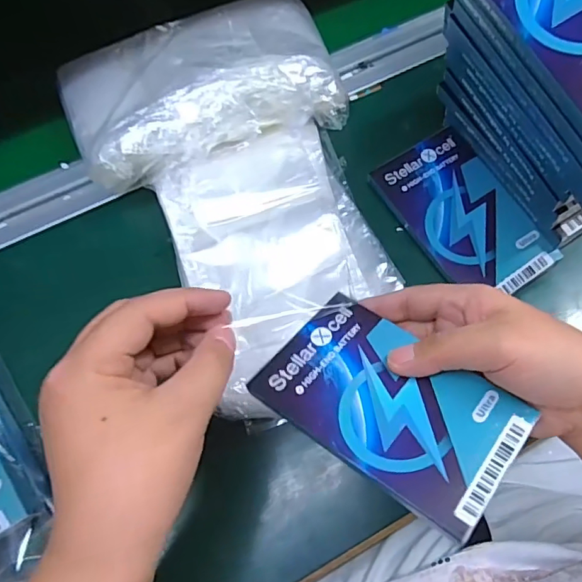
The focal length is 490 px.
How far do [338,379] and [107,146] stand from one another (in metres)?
0.218

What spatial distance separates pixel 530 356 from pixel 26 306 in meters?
0.331

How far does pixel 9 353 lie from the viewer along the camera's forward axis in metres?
0.370

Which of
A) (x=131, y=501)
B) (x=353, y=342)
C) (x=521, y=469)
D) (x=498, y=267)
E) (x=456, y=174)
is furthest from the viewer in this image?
(x=521, y=469)

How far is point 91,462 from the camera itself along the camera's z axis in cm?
21.3

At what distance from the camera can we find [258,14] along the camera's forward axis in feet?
1.346

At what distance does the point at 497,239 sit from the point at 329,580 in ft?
0.901

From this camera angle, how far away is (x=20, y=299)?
382 millimetres

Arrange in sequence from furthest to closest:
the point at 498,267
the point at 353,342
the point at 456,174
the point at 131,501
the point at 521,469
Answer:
1. the point at 521,469
2. the point at 456,174
3. the point at 498,267
4. the point at 353,342
5. the point at 131,501

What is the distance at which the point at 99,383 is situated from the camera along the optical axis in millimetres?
223

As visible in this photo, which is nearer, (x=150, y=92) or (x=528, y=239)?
(x=528, y=239)

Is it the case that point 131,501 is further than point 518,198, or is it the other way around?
point 518,198

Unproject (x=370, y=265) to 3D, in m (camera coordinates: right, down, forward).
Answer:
(0.061, -0.017, 0.342)

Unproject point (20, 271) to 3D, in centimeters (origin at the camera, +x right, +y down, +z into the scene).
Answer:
(-17.2, -0.9, 38.6)

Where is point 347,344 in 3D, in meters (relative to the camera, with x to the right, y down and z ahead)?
(0.035, 0.030, 0.265)

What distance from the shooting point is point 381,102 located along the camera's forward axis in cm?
40.1

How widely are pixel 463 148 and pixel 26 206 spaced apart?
32.8 cm

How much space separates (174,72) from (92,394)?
248mm

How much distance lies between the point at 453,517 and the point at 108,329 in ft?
0.566

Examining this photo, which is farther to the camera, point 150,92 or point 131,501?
point 150,92

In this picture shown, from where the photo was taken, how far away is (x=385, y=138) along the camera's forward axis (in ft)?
1.273

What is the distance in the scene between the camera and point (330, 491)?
0.298 meters

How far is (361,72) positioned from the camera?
0.421 meters
